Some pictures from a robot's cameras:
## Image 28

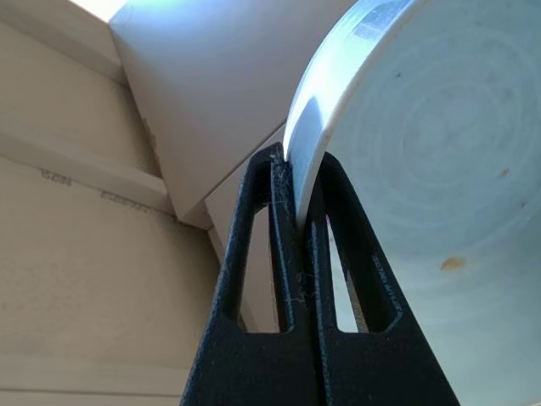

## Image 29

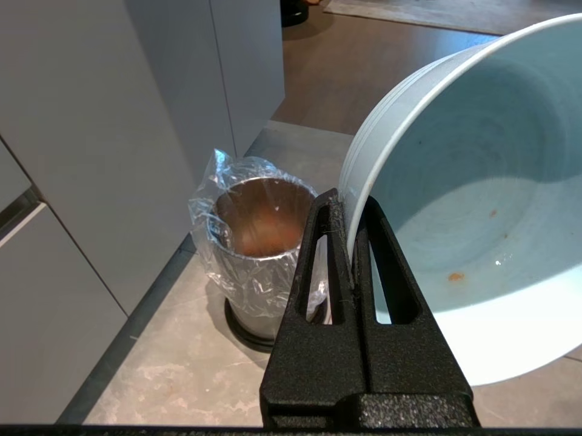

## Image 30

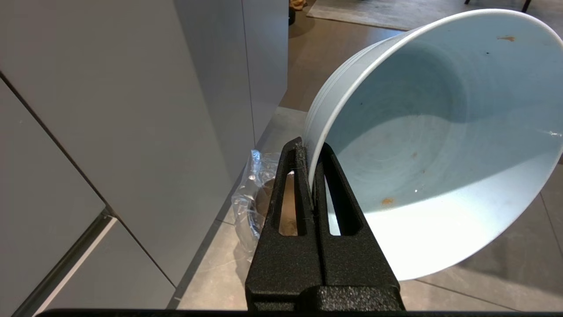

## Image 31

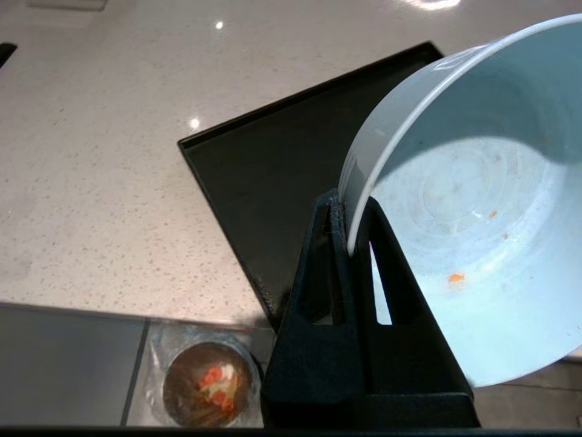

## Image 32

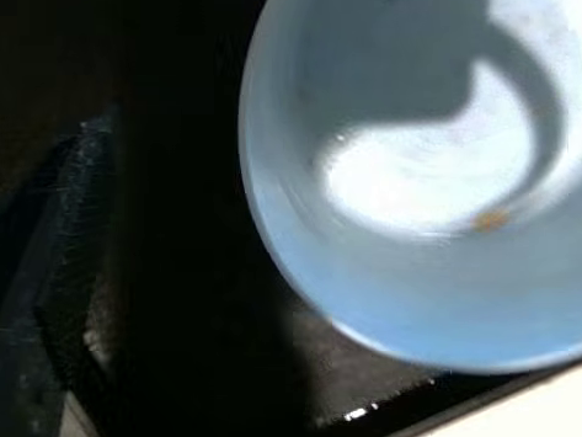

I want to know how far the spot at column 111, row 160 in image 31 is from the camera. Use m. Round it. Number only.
0.43
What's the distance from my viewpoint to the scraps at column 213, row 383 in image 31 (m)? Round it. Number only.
0.89
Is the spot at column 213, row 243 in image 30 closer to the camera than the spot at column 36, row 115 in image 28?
no
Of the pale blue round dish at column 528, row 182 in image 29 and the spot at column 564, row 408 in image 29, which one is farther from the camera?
spot at column 564, row 408 in image 29
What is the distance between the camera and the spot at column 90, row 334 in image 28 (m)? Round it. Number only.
0.38
